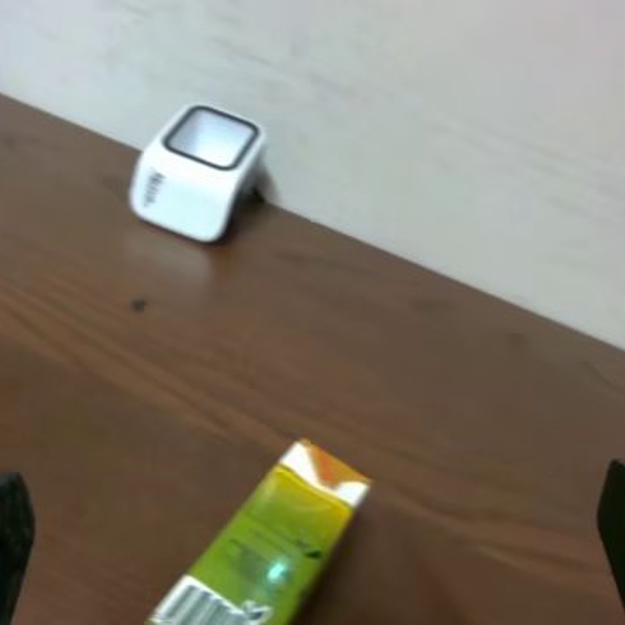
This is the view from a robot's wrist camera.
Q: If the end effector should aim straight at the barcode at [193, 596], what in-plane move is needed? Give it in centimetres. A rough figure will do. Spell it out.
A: four centimetres left / nine centimetres down
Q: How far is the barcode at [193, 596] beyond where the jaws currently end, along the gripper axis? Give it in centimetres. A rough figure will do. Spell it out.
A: six centimetres
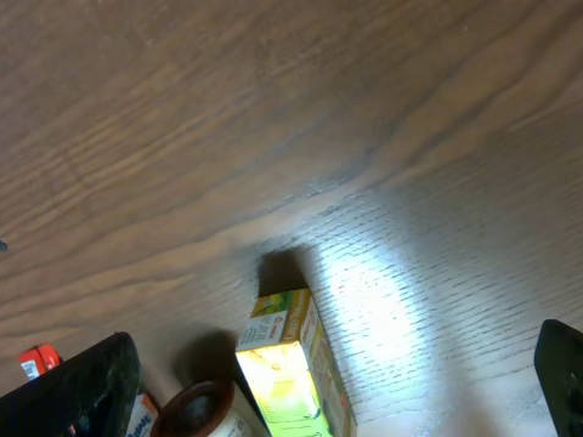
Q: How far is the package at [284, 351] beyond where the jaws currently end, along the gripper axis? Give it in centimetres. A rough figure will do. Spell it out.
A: nine centimetres
